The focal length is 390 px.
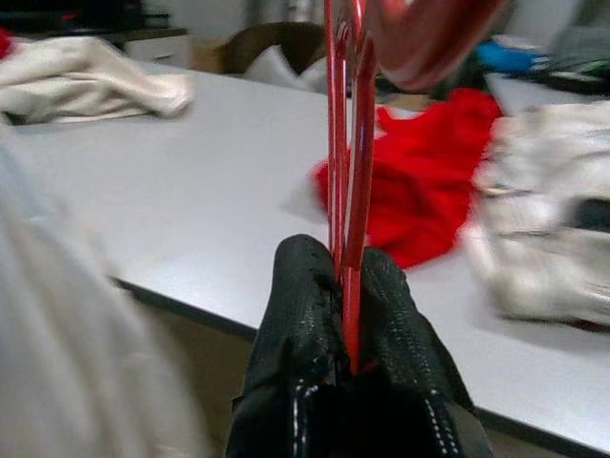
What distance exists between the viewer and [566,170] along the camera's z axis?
15.82 inches

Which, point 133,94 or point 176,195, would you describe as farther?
point 133,94

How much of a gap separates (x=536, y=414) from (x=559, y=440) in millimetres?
15

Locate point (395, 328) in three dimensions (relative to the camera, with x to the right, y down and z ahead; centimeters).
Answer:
(1.5, 1.7, 6.3)

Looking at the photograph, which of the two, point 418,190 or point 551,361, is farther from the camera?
point 418,190

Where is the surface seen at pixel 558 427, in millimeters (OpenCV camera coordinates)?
(147, 118, 224)

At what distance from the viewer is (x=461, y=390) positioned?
0.059m

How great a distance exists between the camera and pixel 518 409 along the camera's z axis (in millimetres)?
232

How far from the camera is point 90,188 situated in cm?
41.1

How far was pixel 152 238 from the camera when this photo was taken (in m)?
0.347

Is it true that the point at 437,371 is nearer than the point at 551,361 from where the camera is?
Yes

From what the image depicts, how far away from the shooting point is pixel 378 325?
2.53 inches

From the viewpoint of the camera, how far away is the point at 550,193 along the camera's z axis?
392 mm

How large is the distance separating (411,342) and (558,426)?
232mm

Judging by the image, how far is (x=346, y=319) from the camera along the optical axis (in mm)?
68

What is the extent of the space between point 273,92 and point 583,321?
73.7cm

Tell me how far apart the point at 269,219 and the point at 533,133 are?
0.338m
